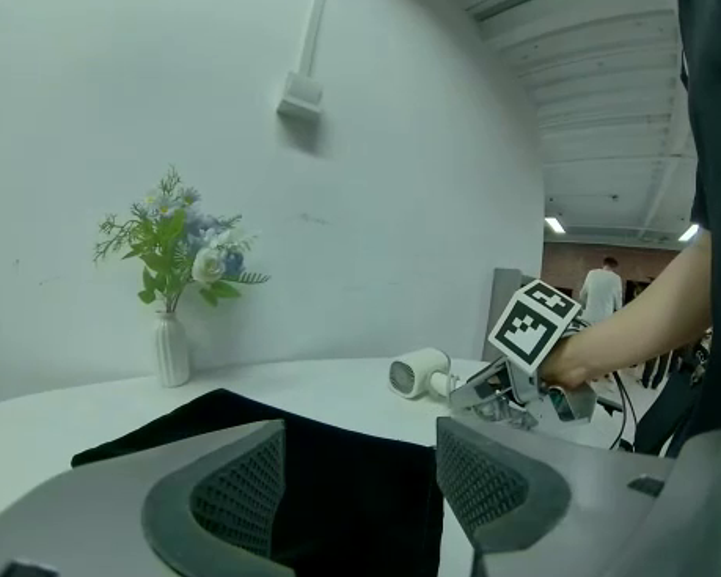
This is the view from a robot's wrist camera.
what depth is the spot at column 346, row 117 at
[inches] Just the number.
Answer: 21.8
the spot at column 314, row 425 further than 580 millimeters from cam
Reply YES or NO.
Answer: NO.
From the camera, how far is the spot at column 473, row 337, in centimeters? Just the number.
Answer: 107.3
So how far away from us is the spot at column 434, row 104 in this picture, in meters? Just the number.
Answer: 0.751
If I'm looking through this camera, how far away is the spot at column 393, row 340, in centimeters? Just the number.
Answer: 72.9
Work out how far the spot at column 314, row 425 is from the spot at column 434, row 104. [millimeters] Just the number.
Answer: 1038
